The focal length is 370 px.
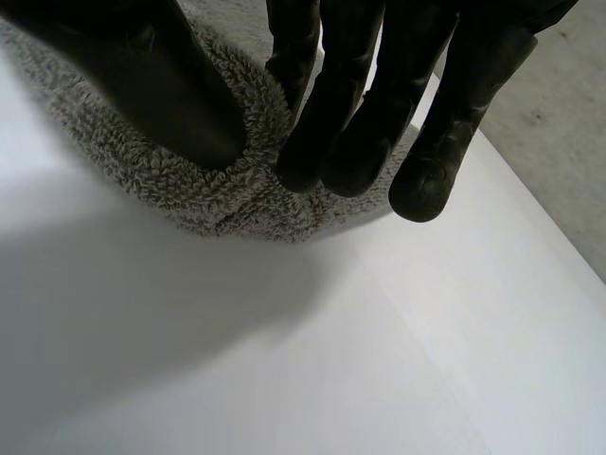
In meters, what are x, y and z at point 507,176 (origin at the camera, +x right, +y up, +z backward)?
(0.335, 0.077, -0.598)

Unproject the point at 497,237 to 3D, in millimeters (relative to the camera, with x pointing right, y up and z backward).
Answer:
(236, -16, -442)

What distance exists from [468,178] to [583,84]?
0.252 metres

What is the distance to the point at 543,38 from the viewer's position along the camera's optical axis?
56.7 cm

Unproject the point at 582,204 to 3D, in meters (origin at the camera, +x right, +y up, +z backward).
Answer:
(0.447, 0.032, -0.583)

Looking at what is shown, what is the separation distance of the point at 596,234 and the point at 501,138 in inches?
8.23

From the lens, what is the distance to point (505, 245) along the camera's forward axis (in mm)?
441

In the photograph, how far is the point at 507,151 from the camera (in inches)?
24.77

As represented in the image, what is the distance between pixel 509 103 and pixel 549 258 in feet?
0.879

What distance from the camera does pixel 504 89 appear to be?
613 millimetres

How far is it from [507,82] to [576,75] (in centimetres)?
9.0

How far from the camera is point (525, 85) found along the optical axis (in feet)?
1.946

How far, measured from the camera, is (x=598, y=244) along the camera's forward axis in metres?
0.583

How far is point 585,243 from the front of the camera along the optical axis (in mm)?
593

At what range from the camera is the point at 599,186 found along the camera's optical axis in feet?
1.856

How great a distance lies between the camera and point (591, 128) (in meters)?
0.556

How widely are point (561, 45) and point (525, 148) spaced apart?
156mm
